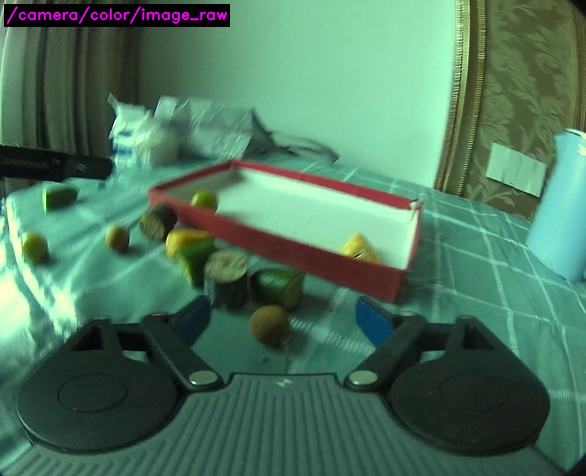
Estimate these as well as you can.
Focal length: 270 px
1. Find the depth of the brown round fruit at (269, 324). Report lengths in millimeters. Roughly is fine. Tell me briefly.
172 mm or so.
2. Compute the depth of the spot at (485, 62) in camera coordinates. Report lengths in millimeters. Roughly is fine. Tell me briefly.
It's roughly 415 mm from the lens.
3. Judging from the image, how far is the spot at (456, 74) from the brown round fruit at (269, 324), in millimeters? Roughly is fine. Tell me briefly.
roughly 663 mm
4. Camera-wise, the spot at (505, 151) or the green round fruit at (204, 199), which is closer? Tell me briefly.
That would be the green round fruit at (204, 199).
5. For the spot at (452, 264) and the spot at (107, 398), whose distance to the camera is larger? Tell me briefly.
The spot at (452, 264) is farther.
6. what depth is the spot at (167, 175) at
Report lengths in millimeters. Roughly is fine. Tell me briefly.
The spot at (167, 175) sits about 476 mm away.
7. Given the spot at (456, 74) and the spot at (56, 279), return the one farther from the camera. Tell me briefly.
The spot at (456, 74) lies farther out.
